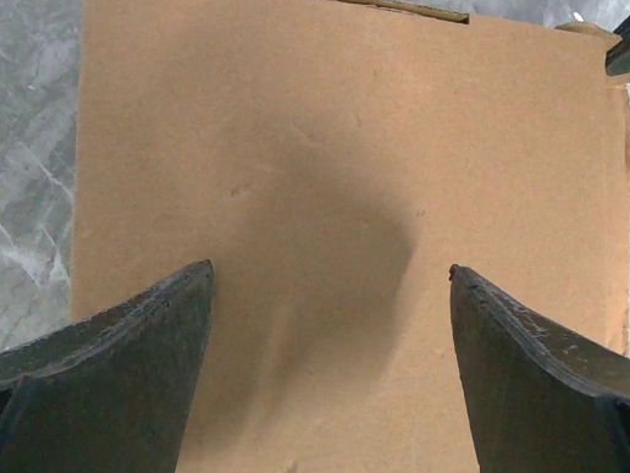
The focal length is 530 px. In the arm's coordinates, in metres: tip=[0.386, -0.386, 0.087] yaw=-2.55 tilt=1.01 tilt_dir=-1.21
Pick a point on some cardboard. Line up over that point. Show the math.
Cardboard: pixel (336, 142)
Where the gripper would land: (315, 272)
Gap right in the picture ≈ 0.005 m
Gap up in the picture ≈ 0.040 m
Picture right, in the arm's axes = (cos(yaw), sin(yaw)) = (cos(-2.55), sin(-2.55)) = (-0.830, -0.558)
Picture up, in the arm's axes = (-sin(yaw), cos(yaw)) = (0.558, -0.830)
Move = gap right × picture right + gap up × picture up = 0.005 × (-0.830, -0.558) + 0.040 × (0.558, -0.830) = (0.018, -0.036) m
Goal = tip + move = (0.386, -0.386) + (0.018, -0.036) = (0.404, -0.422) m
Length of the move = √(0.018² + (-0.036)²) = 0.040 m
Already lined up (within 0.02 m)? 0.040 ≥ 0.02, so no
